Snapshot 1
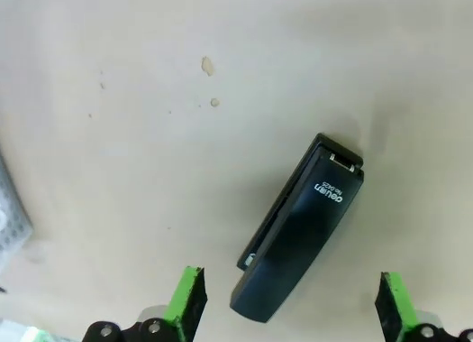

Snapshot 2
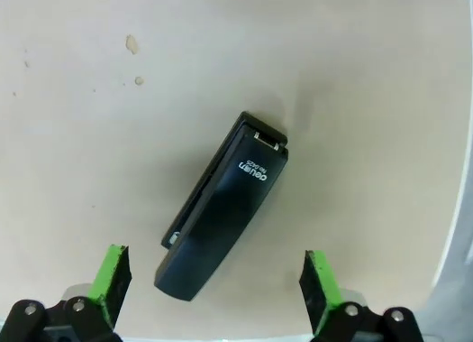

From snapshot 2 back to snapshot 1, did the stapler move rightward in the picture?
yes
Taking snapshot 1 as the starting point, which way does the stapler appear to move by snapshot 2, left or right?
left
